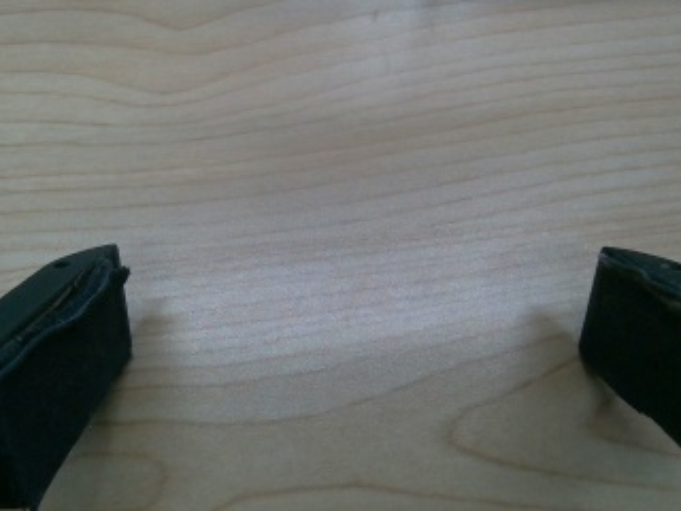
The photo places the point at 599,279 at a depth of 8.4 centimeters.
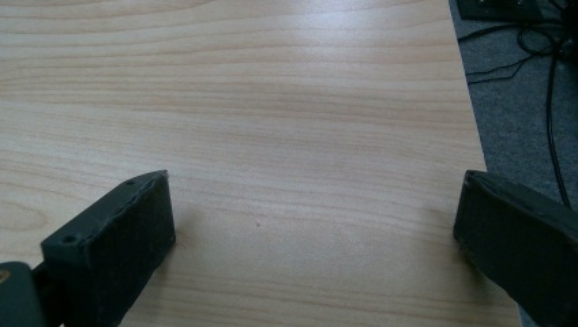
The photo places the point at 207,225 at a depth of 10.1 centimeters.
